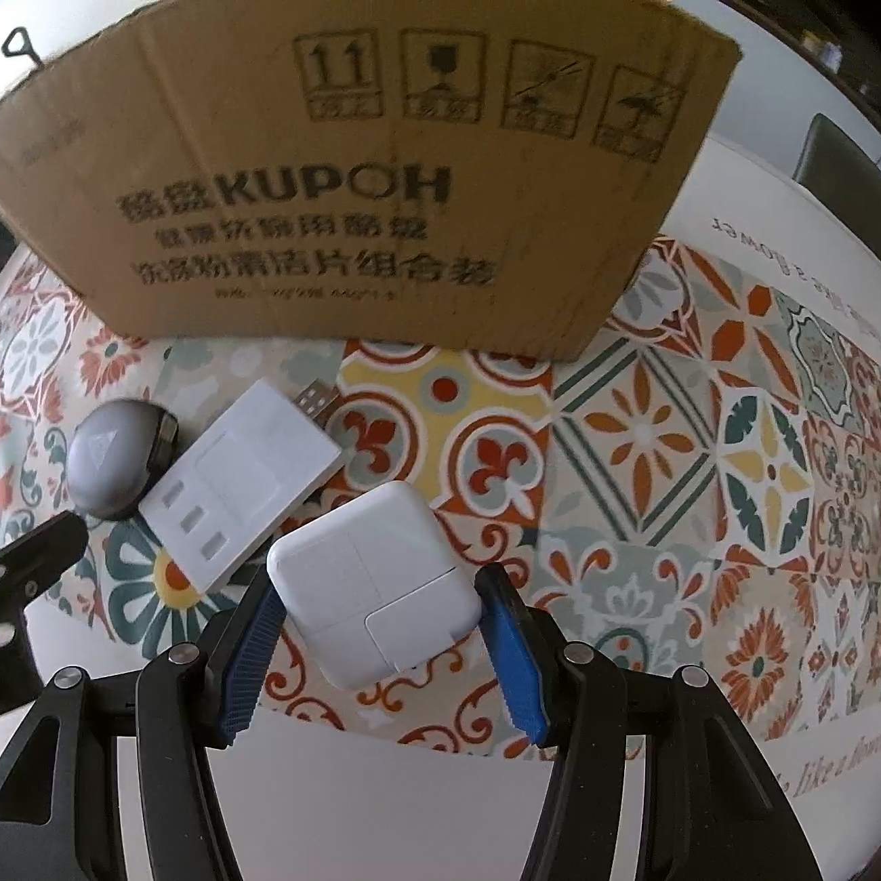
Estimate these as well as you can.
### Want the orange-and-teal floral tile-patterned cloth seen at (703, 487) farther from the image centre? Push it from which side, left or right?
Left.

### If I flick the orange-and-teal floral tile-patterned cloth seen at (703, 487) sideways toward whichever left-or-right border of the image is closest, does it go left or right?
Right.

